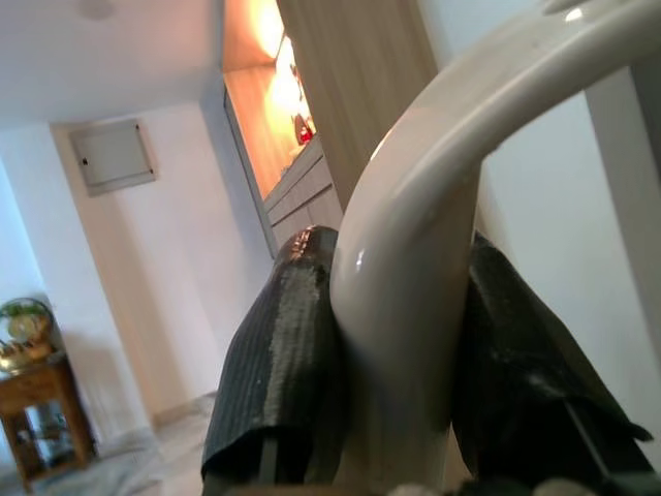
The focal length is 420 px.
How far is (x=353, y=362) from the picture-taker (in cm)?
6.4

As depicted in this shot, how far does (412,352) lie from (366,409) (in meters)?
0.014

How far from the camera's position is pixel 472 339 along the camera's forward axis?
62mm

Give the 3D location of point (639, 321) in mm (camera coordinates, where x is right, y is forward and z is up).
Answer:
(684, 921, -181)

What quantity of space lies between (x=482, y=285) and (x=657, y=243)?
107.9 cm

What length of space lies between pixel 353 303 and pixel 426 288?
0.035 feet

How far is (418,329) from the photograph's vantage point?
0.061m

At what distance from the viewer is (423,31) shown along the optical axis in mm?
1076

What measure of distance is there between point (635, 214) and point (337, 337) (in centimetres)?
105.2

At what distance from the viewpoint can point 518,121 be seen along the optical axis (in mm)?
71

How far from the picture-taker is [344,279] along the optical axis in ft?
0.200

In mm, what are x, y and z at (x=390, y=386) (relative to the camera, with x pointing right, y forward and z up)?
(9, 65, -23)

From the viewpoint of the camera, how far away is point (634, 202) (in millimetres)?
887

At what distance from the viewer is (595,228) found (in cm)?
95.5

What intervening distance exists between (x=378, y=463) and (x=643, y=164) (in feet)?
3.529

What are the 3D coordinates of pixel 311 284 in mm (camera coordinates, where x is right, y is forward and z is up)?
(-3, 66, -7)

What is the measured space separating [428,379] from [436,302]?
0.046ft

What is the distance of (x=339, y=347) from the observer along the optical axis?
0.207 feet
